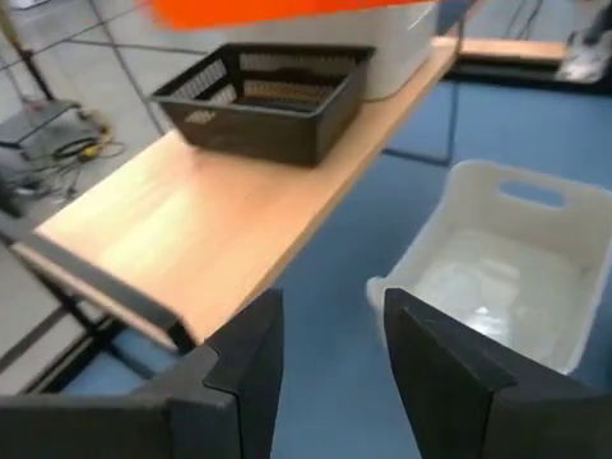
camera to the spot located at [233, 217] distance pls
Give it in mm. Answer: About 284 mm
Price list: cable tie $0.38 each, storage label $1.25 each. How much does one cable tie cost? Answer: $0.38
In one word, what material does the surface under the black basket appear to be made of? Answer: wood
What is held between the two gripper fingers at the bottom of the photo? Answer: nothing
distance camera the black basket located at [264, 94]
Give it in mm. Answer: About 406 mm
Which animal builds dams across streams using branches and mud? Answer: the beaver
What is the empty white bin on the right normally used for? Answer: storing or carrying things
